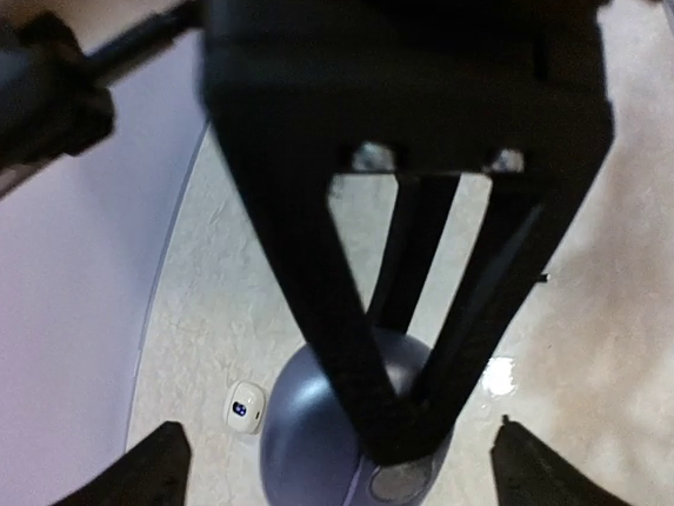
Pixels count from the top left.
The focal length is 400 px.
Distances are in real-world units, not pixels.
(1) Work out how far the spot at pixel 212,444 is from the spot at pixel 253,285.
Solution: 19.7 cm
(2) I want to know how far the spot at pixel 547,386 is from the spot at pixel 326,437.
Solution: 24.1 cm
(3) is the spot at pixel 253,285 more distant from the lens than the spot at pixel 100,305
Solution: no
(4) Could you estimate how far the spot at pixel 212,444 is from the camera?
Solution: 41.9 cm
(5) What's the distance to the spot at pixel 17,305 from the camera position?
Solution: 43.3 cm
